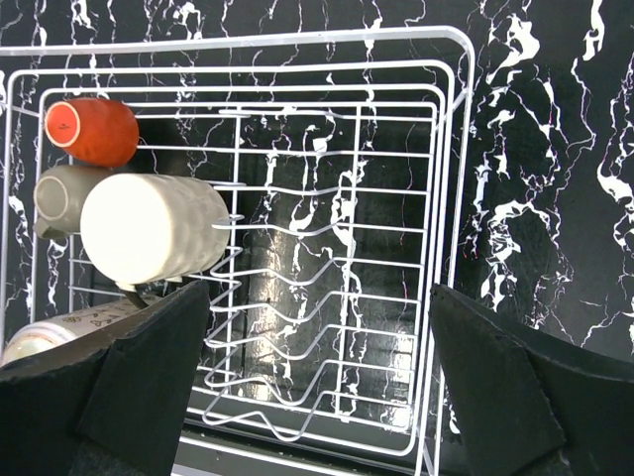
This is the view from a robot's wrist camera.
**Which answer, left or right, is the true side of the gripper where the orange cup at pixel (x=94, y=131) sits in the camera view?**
left

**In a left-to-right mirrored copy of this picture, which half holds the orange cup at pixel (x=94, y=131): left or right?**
right

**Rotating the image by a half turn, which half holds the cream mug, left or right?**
right

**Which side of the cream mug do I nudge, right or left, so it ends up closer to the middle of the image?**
left

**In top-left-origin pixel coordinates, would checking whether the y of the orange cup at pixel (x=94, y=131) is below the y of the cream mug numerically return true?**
yes

